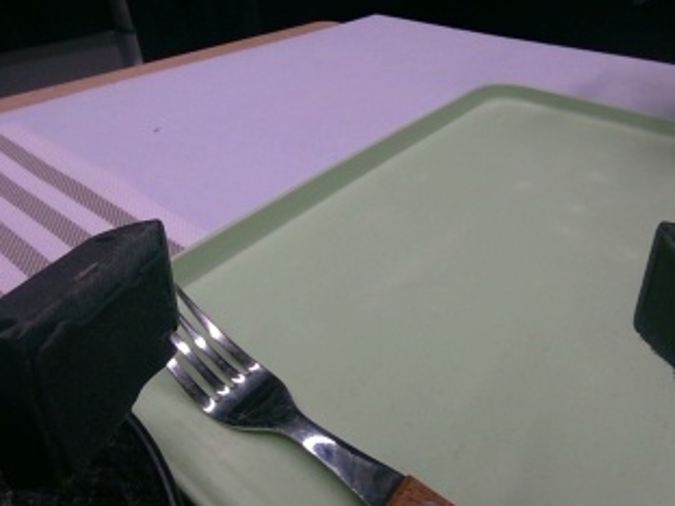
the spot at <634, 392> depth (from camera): 155 millimeters.
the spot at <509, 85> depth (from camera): 385 millimeters.
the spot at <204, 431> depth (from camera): 146 millimeters.
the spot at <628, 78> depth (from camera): 447 millimeters.
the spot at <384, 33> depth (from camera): 595 millimeters.
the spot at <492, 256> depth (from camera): 216 millimeters.
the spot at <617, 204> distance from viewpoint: 253 millimeters.
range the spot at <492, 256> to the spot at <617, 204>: 98 millimeters.
